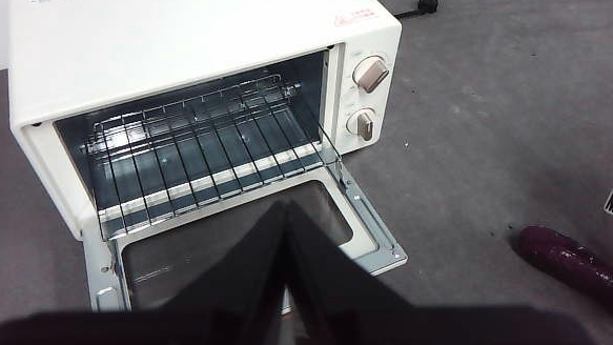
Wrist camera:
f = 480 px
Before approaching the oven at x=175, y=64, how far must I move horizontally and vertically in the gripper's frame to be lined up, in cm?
left 9.8 cm, down 3.0 cm
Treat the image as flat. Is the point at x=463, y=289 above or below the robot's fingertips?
below
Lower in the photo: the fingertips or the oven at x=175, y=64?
the fingertips
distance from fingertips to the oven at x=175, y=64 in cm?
32.3 cm
